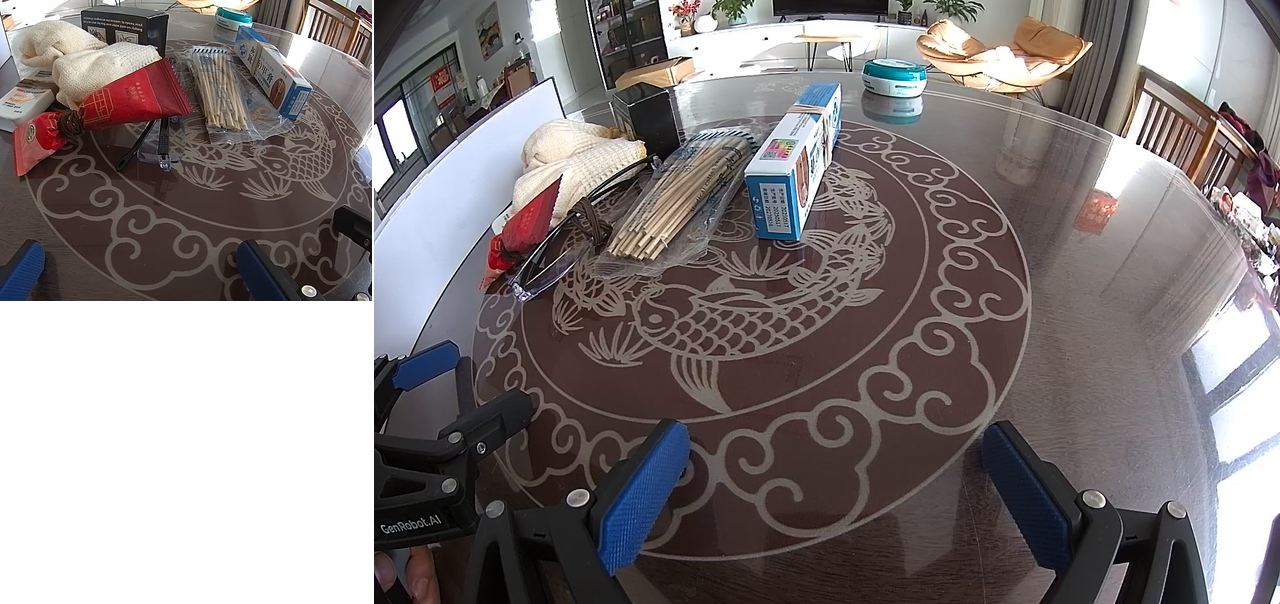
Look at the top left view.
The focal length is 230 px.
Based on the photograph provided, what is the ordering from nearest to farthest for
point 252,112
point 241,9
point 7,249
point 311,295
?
point 311,295
point 7,249
point 252,112
point 241,9

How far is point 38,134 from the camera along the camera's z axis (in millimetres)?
128

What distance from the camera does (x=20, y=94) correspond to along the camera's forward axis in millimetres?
159

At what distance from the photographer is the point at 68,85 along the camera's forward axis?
0.459ft

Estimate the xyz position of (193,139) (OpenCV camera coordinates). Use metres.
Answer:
(0.006, -0.008, 0.168)

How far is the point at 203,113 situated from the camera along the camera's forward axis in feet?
0.628

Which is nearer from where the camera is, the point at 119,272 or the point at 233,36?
the point at 119,272

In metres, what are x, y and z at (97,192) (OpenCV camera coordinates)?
(-0.052, 0.025, 0.127)

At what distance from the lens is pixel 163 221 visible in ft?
0.397

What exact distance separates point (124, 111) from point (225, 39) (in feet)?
0.946

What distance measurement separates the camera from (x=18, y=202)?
0.111m

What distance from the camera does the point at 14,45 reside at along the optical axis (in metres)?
0.288

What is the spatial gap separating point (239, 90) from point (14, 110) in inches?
7.79

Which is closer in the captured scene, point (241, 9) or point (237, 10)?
point (237, 10)

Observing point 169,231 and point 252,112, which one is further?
point 252,112

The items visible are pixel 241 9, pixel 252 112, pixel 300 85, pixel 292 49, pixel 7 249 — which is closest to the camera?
pixel 7 249

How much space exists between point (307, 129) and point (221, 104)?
9.5 cm

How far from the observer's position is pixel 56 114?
0.135 meters

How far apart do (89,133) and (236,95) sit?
0.417ft

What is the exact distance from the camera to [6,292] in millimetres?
51

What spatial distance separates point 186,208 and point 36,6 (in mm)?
2983

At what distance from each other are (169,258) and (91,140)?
0.098 metres

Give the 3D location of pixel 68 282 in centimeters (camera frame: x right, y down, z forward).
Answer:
(-5.6, 6.5, 8.8)
